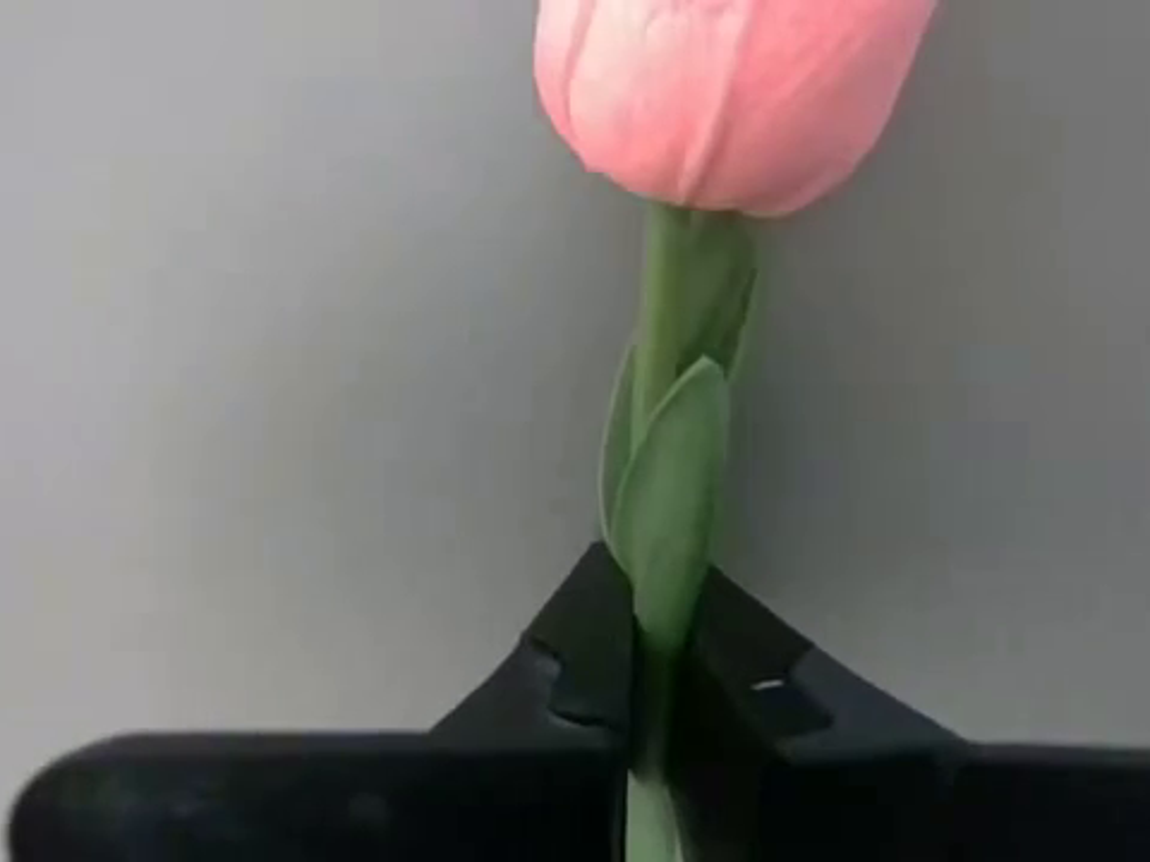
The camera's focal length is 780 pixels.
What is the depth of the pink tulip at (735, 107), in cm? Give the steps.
Actual span ~ 3.5 cm
Opposite edges: (545, 107), (892, 107)
Span in pixels = 892 - 545 = 347 px
Depth = focal length * actual span / span in pixels = 780 * 3.5 / 347 = 7.9 cm
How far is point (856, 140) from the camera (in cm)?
7.8
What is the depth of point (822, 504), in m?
0.102
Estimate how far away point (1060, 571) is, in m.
0.100
